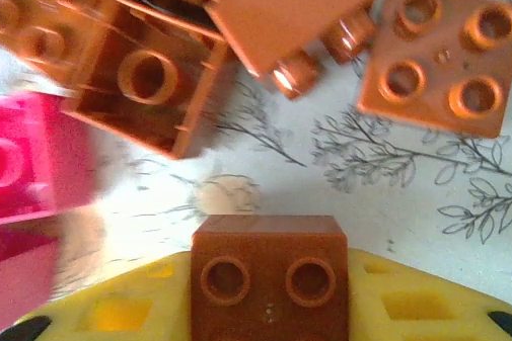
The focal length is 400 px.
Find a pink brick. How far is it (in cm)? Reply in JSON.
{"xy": [14, 156], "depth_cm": 10.3}
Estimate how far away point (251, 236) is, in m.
0.080
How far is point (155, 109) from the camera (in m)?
0.106
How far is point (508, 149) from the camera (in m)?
0.104
